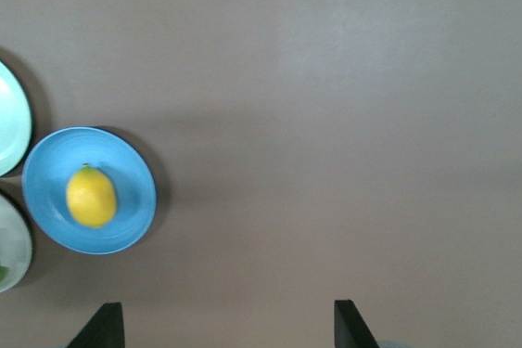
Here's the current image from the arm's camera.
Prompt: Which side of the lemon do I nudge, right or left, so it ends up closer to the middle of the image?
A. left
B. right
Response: A. left

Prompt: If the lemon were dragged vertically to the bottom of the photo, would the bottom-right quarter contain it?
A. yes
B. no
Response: B. no

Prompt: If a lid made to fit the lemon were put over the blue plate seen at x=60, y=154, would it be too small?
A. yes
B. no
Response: A. yes

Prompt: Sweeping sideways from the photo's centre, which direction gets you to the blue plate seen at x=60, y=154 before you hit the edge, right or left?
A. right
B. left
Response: B. left

